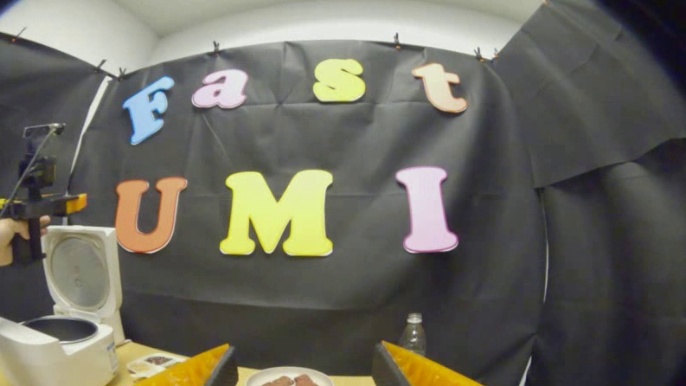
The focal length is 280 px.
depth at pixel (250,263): 0.76 meters
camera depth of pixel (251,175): 0.87 meters
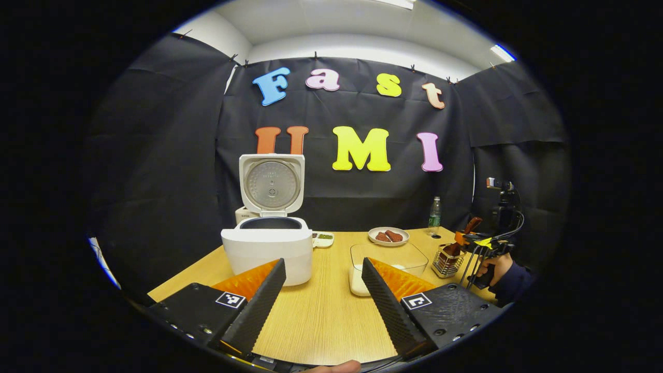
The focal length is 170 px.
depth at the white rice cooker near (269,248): 0.30 meters
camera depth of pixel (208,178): 0.73 meters
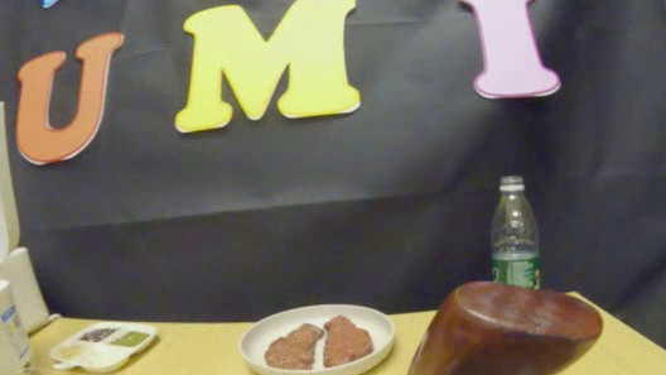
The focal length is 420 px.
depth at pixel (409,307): 0.70 meters
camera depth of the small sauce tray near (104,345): 0.51 meters
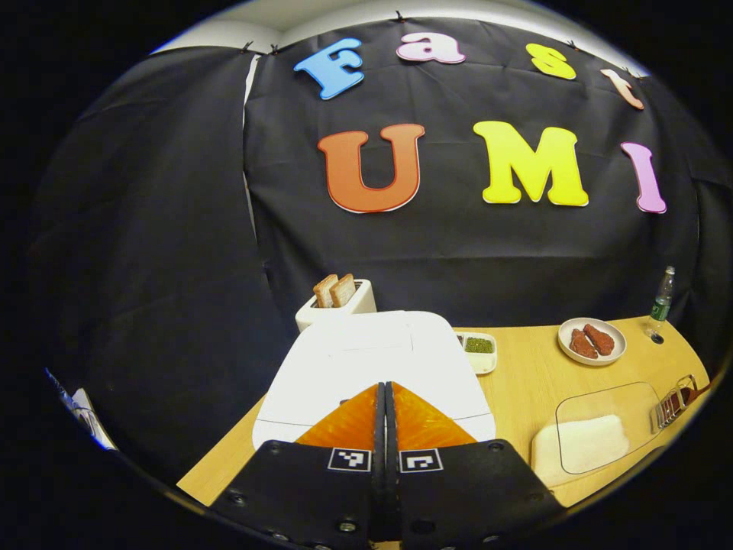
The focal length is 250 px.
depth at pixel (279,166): 0.65 meters
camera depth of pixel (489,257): 0.60 meters
